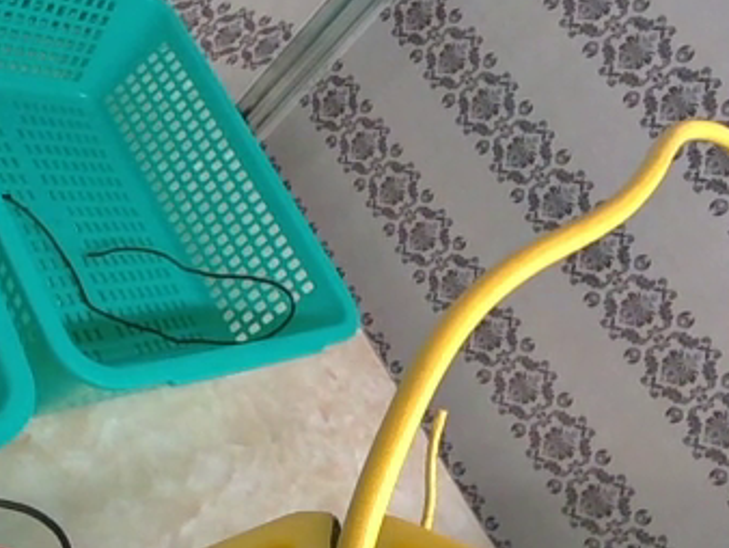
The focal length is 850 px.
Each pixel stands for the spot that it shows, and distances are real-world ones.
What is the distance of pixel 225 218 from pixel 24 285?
25.8 centimetres

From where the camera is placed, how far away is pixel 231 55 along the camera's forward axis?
2.841ft

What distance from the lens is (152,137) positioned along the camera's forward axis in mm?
697

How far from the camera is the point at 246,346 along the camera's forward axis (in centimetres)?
50.8

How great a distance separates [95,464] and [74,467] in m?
0.015

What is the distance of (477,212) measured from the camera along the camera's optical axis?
0.827 metres

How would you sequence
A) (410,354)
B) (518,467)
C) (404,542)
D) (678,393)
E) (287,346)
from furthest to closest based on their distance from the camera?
(410,354)
(518,467)
(678,393)
(287,346)
(404,542)

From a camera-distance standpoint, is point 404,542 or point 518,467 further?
point 518,467

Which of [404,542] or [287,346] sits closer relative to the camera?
[404,542]

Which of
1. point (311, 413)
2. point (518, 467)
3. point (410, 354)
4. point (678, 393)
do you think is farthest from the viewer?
point (410, 354)

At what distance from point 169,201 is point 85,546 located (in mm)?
299

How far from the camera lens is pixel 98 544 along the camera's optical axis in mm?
482

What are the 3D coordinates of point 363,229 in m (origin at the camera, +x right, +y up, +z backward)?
(-0.002, 0.047, -0.901)

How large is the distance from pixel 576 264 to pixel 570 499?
215 mm

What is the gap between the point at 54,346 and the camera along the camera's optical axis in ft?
1.342

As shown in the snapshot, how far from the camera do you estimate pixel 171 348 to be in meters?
0.614

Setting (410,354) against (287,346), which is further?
(410,354)

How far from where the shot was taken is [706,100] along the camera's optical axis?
705mm

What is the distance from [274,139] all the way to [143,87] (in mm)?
270

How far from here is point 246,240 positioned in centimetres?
65.3

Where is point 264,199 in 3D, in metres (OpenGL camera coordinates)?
(-0.077, 0.057, -0.648)

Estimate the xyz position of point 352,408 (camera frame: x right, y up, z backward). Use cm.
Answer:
(-1.1, -11.4, -72.8)
